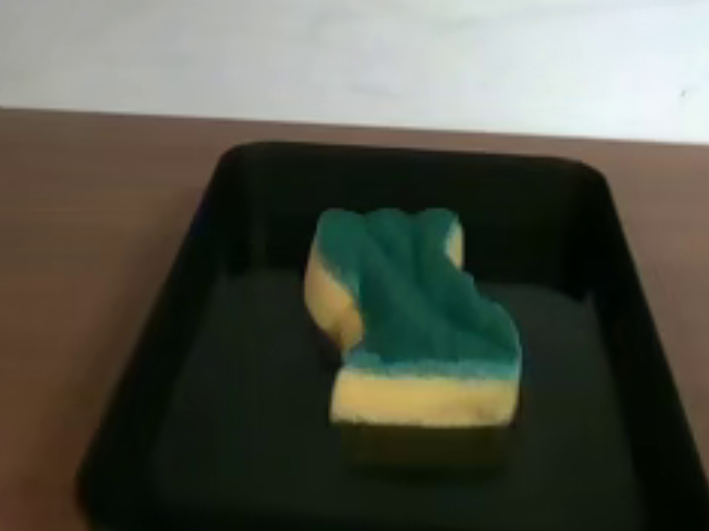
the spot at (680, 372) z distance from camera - 413 mm
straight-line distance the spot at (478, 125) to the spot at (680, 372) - 255 mm
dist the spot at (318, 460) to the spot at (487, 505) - 63 mm
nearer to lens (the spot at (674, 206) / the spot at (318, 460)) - the spot at (318, 460)
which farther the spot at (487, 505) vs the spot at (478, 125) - the spot at (478, 125)
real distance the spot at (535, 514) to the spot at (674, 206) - 257 mm
